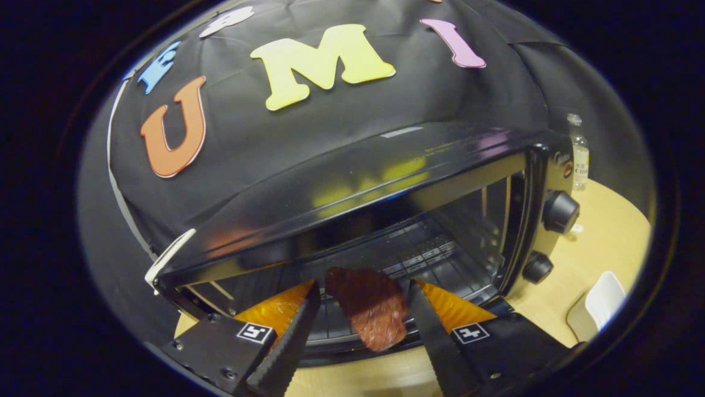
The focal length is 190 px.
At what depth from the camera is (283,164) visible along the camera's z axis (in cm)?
45.0

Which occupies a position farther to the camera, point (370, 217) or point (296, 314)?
point (296, 314)

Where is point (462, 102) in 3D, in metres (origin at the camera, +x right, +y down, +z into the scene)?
(0.321, -0.341, 0.447)

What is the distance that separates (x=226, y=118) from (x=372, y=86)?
1.314ft

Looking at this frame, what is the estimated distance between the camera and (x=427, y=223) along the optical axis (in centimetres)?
26.7

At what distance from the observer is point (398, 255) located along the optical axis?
0.23 m

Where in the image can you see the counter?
(602,247)

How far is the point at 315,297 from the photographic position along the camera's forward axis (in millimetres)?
133

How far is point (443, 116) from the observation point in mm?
458

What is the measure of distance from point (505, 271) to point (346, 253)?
0.21 m

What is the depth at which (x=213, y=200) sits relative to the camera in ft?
1.44

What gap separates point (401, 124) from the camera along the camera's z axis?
0.46 meters

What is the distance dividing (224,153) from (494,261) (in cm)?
58.6

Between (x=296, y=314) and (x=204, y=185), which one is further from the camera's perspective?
(x=204, y=185)

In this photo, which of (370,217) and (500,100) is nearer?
(370,217)

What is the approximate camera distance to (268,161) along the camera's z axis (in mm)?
443

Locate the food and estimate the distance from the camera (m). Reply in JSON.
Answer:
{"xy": [370, 310], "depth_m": 0.139}

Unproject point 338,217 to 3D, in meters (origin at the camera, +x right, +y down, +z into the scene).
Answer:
(-0.005, 0.008, 0.071)

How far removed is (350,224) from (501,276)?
0.539 ft
